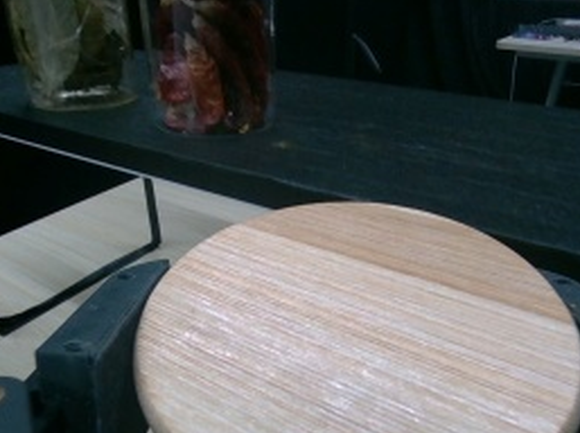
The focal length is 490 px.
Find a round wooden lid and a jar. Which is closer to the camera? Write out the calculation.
Round wooden lid: at (362, 368), depth ≈ 5.9 cm
Jar: at (208, 37), depth ≈ 22.1 cm
Comparison: 5.9 < 22.1
Answer: round wooden lid
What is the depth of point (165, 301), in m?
0.071
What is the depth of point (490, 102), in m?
0.319
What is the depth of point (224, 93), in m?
0.234
